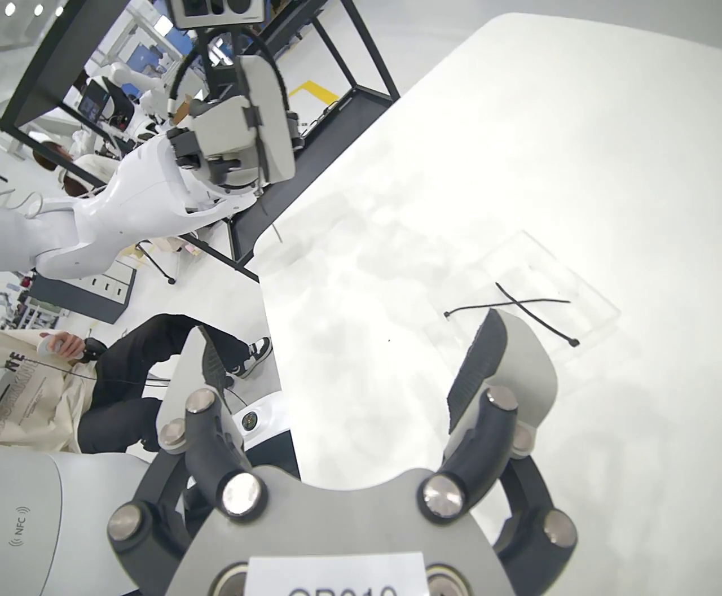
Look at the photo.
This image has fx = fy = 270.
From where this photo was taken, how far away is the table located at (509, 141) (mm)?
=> ~299 mm.
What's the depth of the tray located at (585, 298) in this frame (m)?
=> ~0.204 m.
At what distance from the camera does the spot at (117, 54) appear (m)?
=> ~2.788 m.
